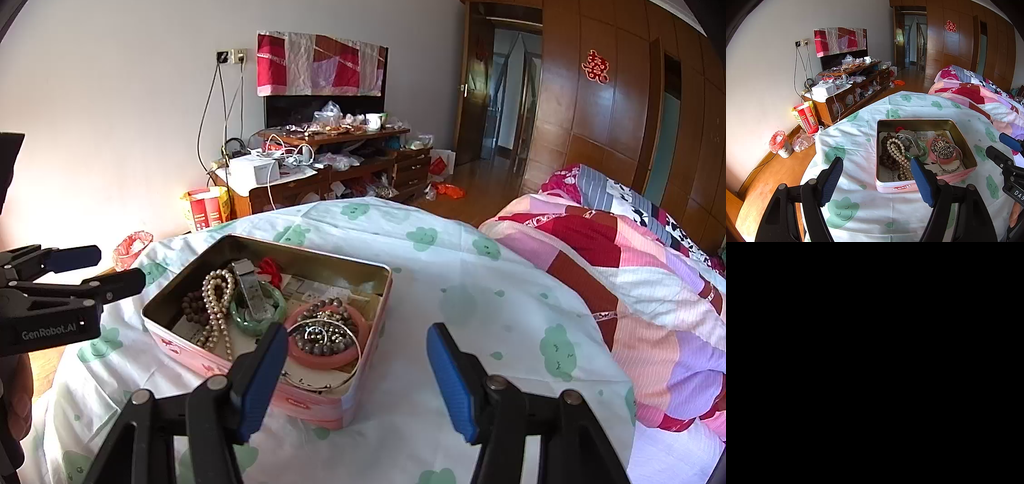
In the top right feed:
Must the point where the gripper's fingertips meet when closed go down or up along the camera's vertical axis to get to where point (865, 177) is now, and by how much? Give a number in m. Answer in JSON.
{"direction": "down", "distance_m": 0.055}

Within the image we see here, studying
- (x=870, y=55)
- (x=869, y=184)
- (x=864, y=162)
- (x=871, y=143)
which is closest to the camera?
(x=869, y=184)

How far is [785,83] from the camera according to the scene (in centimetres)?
85.1

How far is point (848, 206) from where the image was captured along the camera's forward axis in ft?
0.479

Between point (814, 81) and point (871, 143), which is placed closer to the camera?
point (871, 143)

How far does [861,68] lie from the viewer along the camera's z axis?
3.891 feet

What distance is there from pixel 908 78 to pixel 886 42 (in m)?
1.072

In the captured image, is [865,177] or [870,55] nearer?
[865,177]

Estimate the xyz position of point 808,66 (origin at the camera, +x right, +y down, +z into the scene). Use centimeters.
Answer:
(-77.7, -71.5, 100.2)

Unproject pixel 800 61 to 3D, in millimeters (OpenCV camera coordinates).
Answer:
(-828, -731, 896)

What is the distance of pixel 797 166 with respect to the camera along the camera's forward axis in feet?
2.785

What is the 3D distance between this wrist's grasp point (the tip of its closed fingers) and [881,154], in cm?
10.3

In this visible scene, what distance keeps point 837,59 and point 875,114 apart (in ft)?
4.235

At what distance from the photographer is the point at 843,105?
3.880ft

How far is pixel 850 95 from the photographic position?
125.2cm

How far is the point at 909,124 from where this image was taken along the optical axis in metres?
0.268

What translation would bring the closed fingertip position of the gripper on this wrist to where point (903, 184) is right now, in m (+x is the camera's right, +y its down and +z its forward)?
(0.041, 0.047, 0.019)

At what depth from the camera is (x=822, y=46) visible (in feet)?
2.946

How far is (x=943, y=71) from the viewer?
4.284 ft

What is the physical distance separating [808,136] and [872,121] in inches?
39.44

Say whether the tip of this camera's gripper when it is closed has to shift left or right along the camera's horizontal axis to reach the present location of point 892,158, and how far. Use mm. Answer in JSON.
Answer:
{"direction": "right", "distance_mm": 31}

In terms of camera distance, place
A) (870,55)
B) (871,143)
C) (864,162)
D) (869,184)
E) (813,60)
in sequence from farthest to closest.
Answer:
(870,55) > (813,60) > (871,143) > (864,162) > (869,184)

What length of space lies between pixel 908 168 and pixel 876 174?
3.03 inches

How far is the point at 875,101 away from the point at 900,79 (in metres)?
1.244

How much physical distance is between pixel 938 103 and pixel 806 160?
43.55 inches

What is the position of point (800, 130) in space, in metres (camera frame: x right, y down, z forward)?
(-0.923, 0.024, 1.174)

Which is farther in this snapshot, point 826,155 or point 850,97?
point 850,97
